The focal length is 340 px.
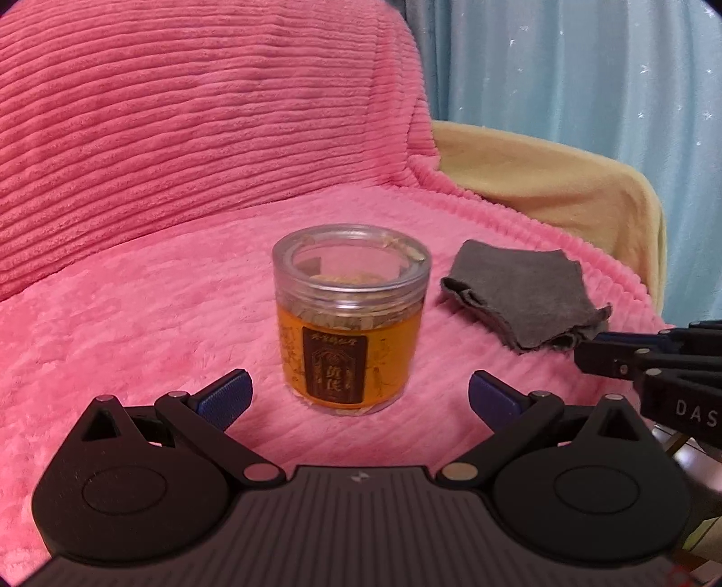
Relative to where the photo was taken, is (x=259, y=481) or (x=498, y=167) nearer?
(x=259, y=481)

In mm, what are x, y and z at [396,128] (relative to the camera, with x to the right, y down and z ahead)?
(35, -334, 598)

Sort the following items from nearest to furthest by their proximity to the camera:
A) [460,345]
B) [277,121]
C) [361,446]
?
[361,446], [460,345], [277,121]

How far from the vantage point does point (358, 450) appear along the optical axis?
15.8cm

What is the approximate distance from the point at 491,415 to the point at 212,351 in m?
0.17

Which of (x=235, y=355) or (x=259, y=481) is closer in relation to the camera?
(x=259, y=481)

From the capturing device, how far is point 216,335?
0.22 metres

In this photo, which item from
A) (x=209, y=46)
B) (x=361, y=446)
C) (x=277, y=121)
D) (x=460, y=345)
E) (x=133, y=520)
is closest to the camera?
(x=133, y=520)

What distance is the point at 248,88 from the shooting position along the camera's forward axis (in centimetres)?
39.6

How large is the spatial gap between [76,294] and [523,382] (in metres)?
0.38

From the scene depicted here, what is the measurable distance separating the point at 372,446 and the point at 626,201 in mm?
520

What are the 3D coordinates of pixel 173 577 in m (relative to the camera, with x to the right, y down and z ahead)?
(-0.030, 0.040, 0.034)

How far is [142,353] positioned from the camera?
0.642 ft

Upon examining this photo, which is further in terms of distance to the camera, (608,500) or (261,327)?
(261,327)

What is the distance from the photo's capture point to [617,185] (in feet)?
1.43

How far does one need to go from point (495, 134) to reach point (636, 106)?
12.56 inches

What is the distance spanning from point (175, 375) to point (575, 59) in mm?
843

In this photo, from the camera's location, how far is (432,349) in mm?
224

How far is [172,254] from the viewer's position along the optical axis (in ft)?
1.03

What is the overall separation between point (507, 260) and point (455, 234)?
0.315 ft

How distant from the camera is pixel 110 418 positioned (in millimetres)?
77

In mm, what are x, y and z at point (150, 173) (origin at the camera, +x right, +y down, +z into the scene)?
(-279, -166, 348)

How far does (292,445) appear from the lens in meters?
0.16
